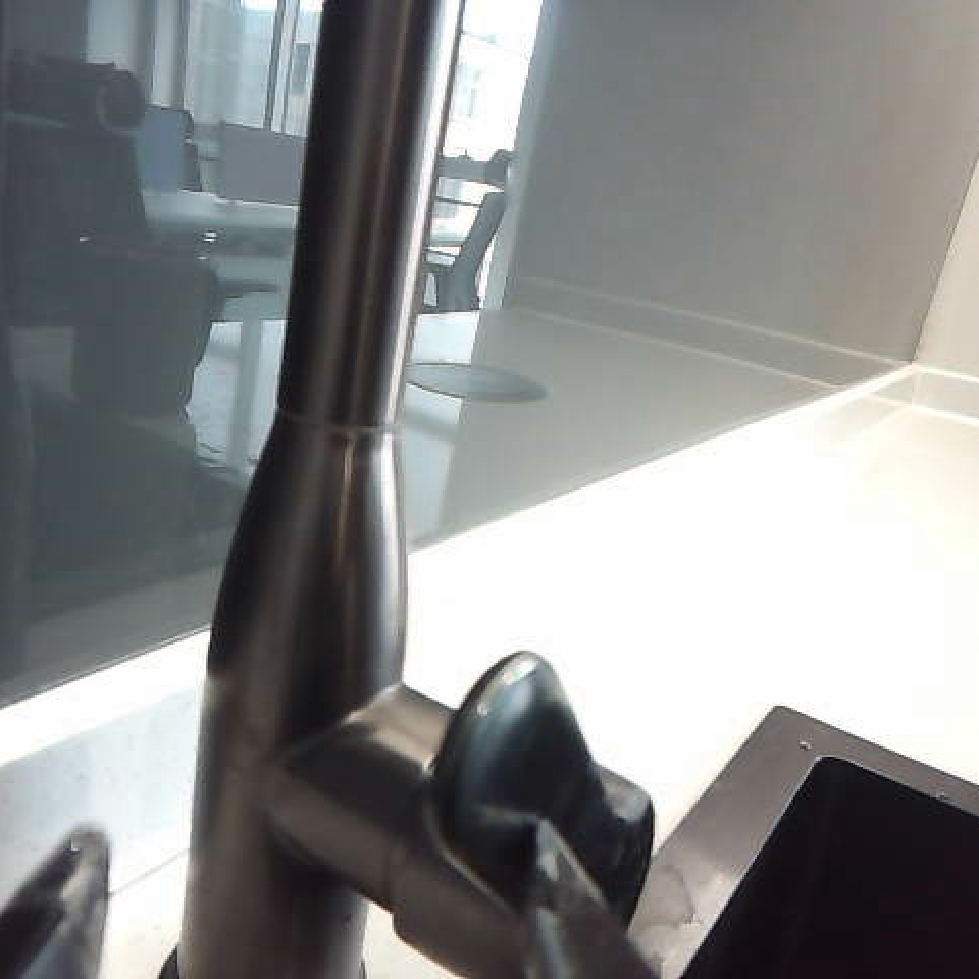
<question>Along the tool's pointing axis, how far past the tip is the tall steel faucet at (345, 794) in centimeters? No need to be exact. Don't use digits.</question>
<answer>Five centimetres</answer>
